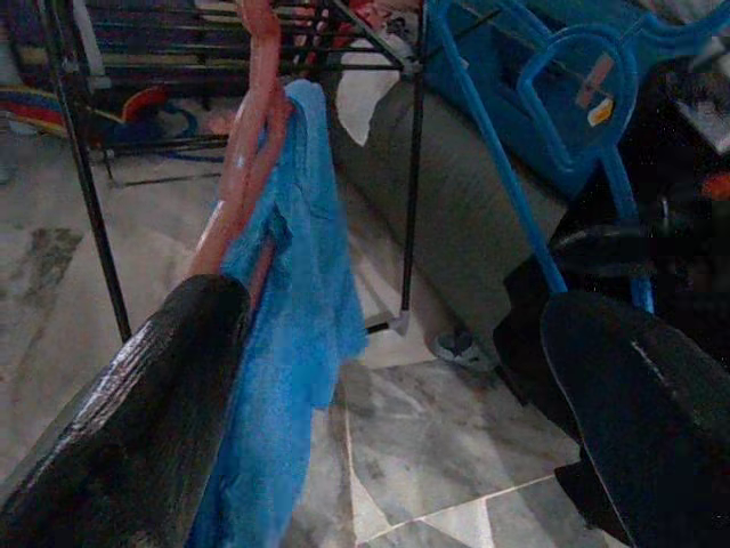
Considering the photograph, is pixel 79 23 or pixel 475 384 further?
pixel 475 384

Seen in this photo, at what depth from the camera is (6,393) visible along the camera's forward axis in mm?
768

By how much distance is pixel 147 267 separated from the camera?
993 mm

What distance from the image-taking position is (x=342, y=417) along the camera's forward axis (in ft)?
2.849

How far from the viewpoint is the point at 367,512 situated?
764mm

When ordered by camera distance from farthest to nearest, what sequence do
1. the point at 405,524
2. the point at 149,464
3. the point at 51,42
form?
the point at 405,524
the point at 51,42
the point at 149,464

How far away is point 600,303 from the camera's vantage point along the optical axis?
0.083 meters

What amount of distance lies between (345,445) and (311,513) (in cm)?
12.7

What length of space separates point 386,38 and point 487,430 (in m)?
0.873

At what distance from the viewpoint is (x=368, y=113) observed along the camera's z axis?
40.14 inches

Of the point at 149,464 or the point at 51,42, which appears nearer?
the point at 149,464

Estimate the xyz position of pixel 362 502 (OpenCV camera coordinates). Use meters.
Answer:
(-0.012, 0.383, 0.772)

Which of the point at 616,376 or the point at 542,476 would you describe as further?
the point at 542,476

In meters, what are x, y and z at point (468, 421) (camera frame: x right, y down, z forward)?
(0.197, 0.297, 0.928)

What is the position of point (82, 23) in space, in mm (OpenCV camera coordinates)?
(-395, -344, 636)

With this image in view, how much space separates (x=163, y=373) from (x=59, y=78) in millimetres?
639

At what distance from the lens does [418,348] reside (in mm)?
1017

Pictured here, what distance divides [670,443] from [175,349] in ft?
0.232

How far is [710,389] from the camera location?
0.063 metres

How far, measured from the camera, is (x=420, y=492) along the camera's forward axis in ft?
2.654

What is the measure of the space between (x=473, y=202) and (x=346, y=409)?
453 millimetres

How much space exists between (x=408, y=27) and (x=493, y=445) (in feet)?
2.989

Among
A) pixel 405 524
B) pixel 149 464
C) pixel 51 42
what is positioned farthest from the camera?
pixel 405 524
